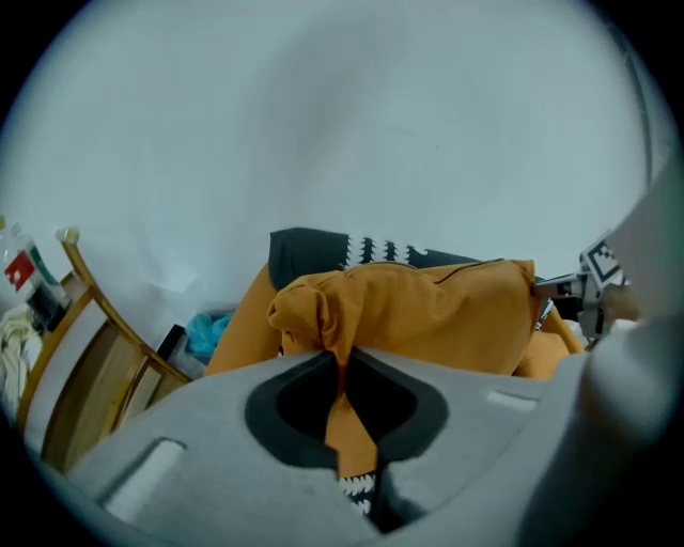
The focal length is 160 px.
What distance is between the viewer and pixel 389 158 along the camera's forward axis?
1.067 ft

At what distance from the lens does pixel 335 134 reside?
0.292 m

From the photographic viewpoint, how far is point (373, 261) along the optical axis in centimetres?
42.3

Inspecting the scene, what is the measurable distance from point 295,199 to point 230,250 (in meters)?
0.280

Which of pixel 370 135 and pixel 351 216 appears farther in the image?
pixel 351 216

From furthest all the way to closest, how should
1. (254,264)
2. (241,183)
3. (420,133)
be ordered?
1. (254,264)
2. (241,183)
3. (420,133)

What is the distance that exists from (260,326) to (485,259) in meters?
0.755

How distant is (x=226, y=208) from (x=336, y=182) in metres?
0.316

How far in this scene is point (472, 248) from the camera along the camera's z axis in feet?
1.524

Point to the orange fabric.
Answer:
[344, 401]

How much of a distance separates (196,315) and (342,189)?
2.375 ft

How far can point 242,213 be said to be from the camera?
0.391 meters

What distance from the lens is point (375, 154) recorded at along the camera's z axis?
1.052ft

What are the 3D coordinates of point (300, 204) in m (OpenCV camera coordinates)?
(-0.107, -0.172, 0.388)

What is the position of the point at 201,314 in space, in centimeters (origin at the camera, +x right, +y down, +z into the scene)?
(-58.1, 17.8, 52.5)

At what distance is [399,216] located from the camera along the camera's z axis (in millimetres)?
412

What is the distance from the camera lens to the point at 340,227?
0.428 metres

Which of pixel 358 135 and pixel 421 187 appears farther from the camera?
pixel 421 187
